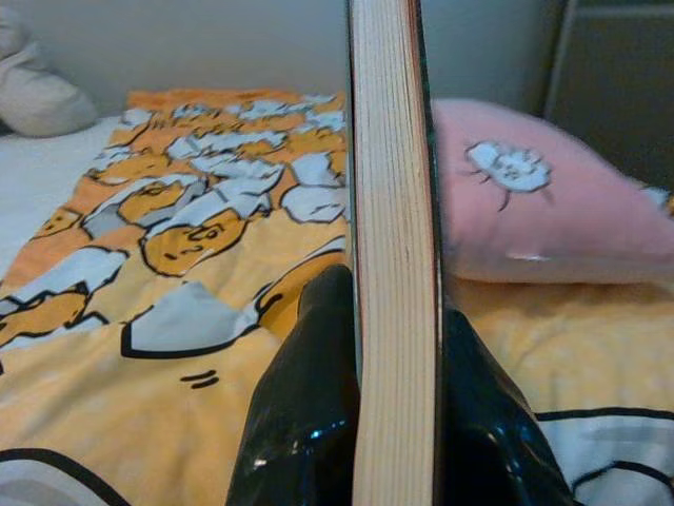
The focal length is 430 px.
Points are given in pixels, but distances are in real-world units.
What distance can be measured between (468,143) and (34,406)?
40.1 cm

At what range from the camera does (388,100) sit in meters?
0.071

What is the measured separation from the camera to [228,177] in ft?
2.318

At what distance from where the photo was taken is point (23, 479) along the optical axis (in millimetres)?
219

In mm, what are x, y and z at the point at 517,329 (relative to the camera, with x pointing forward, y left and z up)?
(384, -155, -63)

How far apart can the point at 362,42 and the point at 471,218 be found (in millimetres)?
298

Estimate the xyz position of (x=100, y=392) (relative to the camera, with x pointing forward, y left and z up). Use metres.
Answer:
(0.254, 0.144, -0.079)

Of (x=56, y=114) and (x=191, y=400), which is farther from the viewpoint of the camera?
(x=56, y=114)

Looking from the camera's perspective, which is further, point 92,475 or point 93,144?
point 93,144

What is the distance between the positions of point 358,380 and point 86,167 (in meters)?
0.917

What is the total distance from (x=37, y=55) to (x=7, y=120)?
0.595 ft

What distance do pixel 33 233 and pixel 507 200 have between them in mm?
615

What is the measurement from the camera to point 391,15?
2.98 inches

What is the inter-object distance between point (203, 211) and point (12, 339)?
26.9 cm

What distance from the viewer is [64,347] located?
1.015 ft

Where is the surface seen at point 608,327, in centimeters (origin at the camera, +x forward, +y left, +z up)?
(38.9, -23.9, -6.1)

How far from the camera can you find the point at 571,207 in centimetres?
37.8

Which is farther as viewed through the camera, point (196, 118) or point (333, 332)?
point (196, 118)

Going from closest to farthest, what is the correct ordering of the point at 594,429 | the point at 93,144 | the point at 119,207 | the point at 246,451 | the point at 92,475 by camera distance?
the point at 246,451
the point at 92,475
the point at 594,429
the point at 119,207
the point at 93,144

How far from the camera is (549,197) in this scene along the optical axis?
1.233 feet

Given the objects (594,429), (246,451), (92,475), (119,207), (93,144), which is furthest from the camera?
(93,144)

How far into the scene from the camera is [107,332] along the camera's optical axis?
30.4cm

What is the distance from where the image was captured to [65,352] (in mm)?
301
